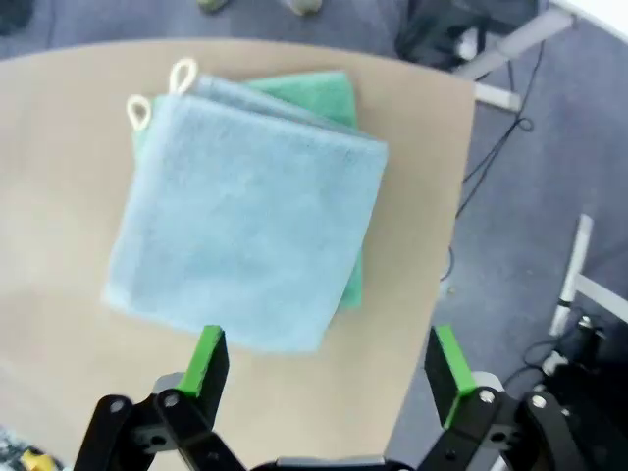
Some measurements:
Find the distance between the spot at <516, 221> and the camera. I need it in m.
Answer: around 1.154 metres
Please give distance of the spot at <595, 418> from the spot at <227, 146>. I need it in m.
Answer: around 1.400 metres
depth from camera for the spot at <300, 119>
I need it in m.
Answer: around 0.253 metres
What's the distance to the spot at <188, 200> from the camera position, in m?
Answer: around 0.247 metres
Could you estimate how far the spot at <343, 373> is from the camera, in m?
Answer: around 0.322 metres
How far does the spot at <521, 145> sit from the spot at <343, 373>, in m?
Answer: around 1.147 metres
